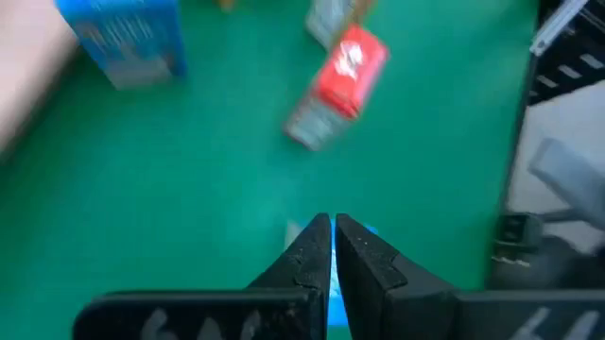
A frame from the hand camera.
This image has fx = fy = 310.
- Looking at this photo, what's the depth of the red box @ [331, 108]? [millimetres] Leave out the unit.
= 255
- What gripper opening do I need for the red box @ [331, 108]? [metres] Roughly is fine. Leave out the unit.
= 0.04
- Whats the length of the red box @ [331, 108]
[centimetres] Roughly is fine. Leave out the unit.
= 13
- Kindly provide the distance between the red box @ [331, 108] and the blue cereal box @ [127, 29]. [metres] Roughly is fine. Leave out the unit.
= 0.17
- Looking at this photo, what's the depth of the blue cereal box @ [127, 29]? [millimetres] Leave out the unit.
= 231
